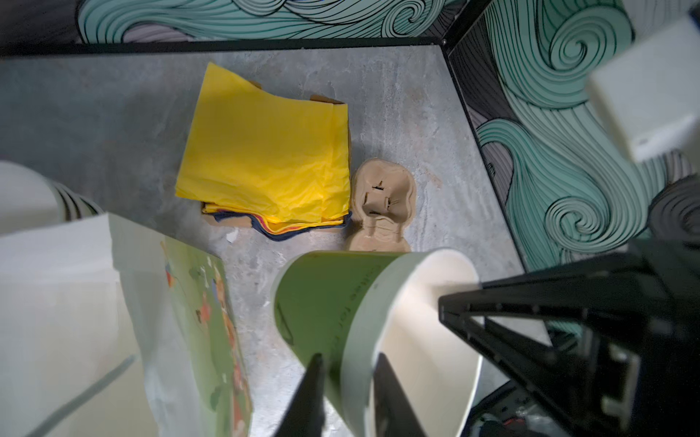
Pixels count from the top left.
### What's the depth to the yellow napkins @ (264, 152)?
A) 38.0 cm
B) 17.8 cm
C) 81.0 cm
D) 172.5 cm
A

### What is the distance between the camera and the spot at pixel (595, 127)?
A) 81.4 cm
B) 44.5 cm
B

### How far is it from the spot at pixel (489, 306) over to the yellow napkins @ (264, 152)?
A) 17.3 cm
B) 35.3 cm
B

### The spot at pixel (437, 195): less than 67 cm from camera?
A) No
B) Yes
B

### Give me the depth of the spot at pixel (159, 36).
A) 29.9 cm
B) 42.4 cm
B

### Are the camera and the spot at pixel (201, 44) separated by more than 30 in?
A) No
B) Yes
A

